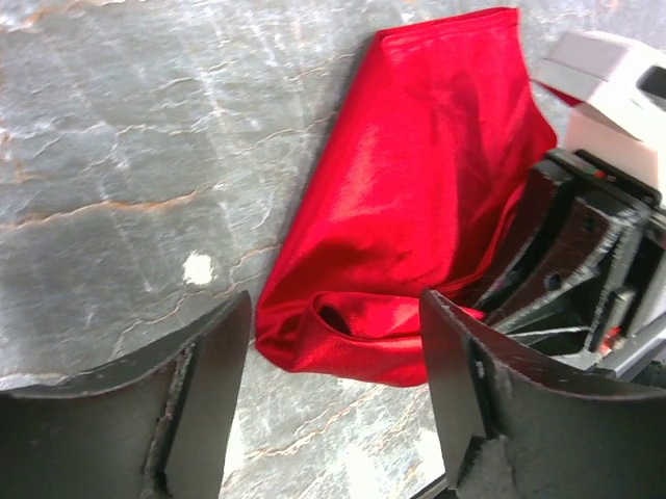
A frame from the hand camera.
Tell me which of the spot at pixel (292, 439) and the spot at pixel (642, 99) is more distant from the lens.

The spot at pixel (292, 439)

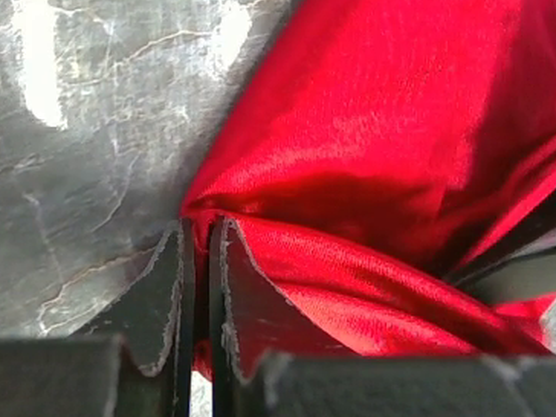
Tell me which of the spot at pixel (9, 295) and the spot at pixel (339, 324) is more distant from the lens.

The spot at pixel (339, 324)

